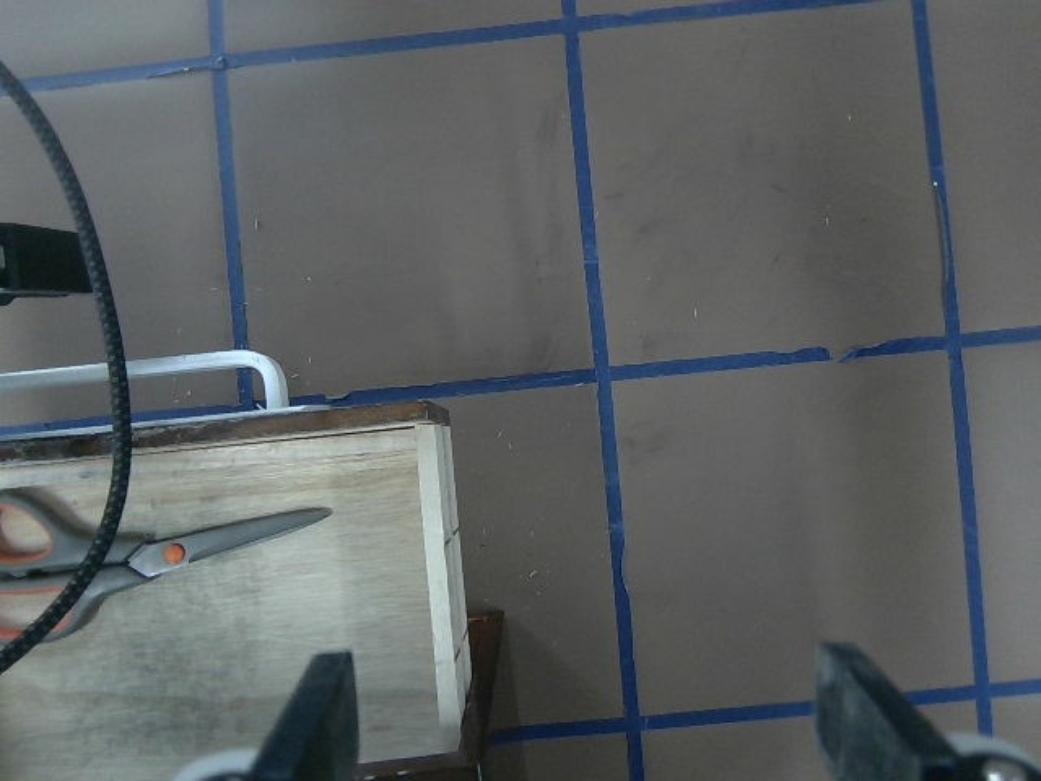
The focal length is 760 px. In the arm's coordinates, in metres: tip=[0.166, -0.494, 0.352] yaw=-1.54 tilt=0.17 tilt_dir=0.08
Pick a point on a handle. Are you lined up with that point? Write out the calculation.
Handle: pixel (23, 594)
Where the gripper would land: (552, 509)
Gap right in the picture: about -0.280 m
Gap up in the picture: about -0.028 m
Picture right, in the arm's axes = (cos(yaw), sin(yaw)) = (cos(-1.54), sin(-1.54)) = (0.031, -1.000)
Picture up, in the arm's axes = (-sin(yaw), cos(yaw)) = (1.000, 0.031)
Move = gap right * picture right + gap up * picture up = -0.280 * (0.031, -1.000) + (-0.028) * (1.000, 0.031) = (-0.037, 0.279) m
Goal = tip + move = (0.166, -0.494) + (-0.037, 0.279) = (0.129, -0.215) m
Length of the move = sqrt((-0.037)^2 + 0.279^2) = 0.281 m
Lined up (within 0.02 m)? 0.281 >= 0.02, so no
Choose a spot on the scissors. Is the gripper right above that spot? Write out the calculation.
Scissors: pixel (41, 545)
Where the gripper would land: (552, 509)
Gap right in the picture: about -0.269 m
Gap up in the picture: about -0.003 m
Picture right, in the arm's axes = (cos(yaw), sin(yaw)) = (cos(-1.54), sin(-1.54)) = (0.031, -1.000)
Picture up, in the arm's axes = (-sin(yaw), cos(yaw)) = (1.000, 0.031)
Move = gap right * picture right + gap up * picture up = -0.269 * (0.031, -1.000) + (-0.003) * (1.000, 0.031) = (-0.011, 0.269) m
Goal = tip + move = (0.166, -0.494) + (-0.011, 0.269) = (0.155, -0.225) m
Length of the move = sqrt((-0.011)^2 + 0.269^2) = 0.269 m
Lined up (within 0.02 m)? 0.269 >= 0.02, so no
